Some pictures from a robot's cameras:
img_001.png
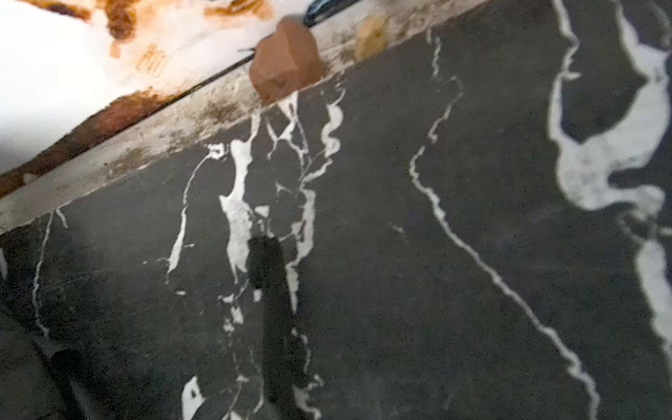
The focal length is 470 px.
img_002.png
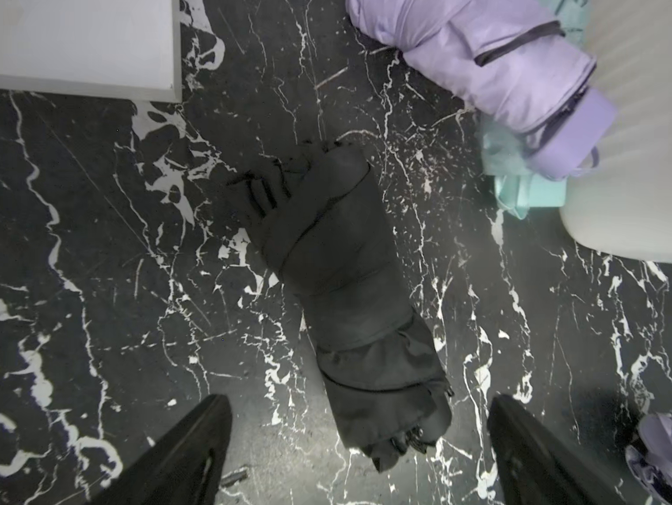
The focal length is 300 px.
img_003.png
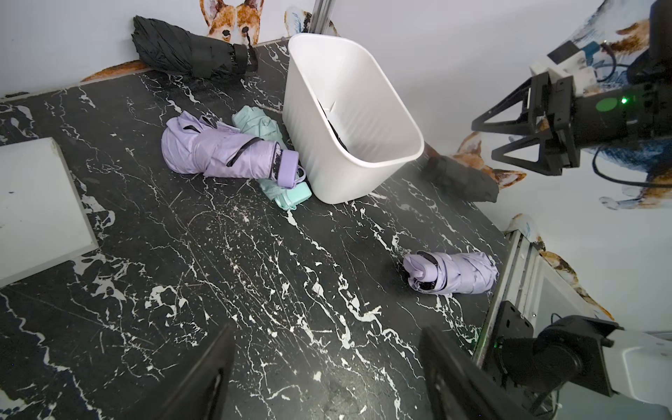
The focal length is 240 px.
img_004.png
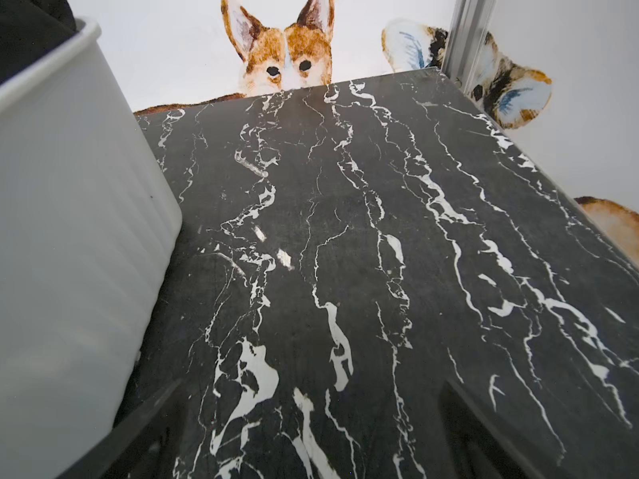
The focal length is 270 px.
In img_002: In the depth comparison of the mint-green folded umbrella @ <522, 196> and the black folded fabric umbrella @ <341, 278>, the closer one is the black folded fabric umbrella.
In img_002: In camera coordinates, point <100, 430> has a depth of seventeen centimetres.
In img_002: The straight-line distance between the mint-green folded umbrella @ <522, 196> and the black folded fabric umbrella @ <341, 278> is fifteen centimetres.
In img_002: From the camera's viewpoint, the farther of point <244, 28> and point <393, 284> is point <244, 28>.
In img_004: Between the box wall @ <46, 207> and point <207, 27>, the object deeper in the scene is point <207, 27>.
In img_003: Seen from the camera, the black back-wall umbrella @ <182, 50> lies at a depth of thirty-seven centimetres.
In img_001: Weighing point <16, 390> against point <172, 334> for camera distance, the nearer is point <16, 390>.
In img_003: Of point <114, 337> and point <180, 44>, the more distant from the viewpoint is point <180, 44>.
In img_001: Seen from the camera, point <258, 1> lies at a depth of fifteen centimetres.
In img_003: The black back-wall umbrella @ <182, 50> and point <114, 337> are thirty-eight centimetres apart.
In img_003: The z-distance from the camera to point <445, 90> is fifty-four centimetres.
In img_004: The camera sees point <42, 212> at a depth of eleven centimetres.
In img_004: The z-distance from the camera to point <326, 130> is thirty-two centimetres.
